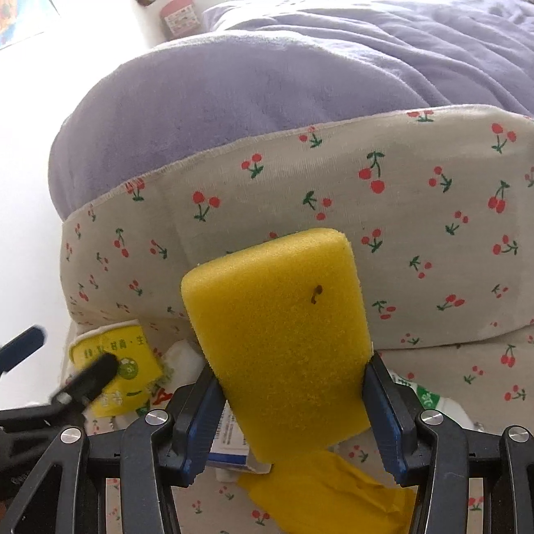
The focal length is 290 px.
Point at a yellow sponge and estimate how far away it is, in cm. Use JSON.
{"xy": [277, 314], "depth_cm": 9.3}
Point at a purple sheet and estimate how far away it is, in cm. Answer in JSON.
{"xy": [275, 65], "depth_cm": 15.1}
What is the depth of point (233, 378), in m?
0.095
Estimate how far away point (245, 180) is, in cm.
14.4
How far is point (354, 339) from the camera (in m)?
0.101
